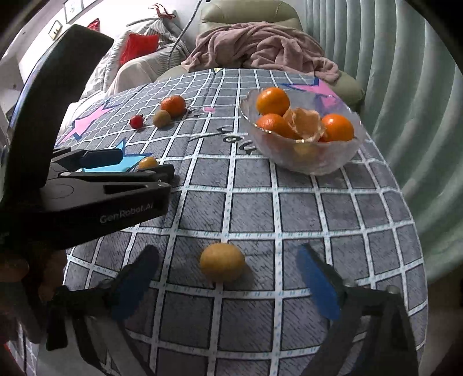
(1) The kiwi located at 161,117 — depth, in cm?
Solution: 22.1 centimeters.
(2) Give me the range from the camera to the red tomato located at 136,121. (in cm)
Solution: 23.3 centimeters.
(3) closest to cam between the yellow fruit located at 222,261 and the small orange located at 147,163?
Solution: The yellow fruit.
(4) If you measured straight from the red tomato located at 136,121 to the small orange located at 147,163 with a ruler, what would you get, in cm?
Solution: 12.7 centimeters.
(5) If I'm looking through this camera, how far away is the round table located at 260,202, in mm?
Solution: 143 millimeters.
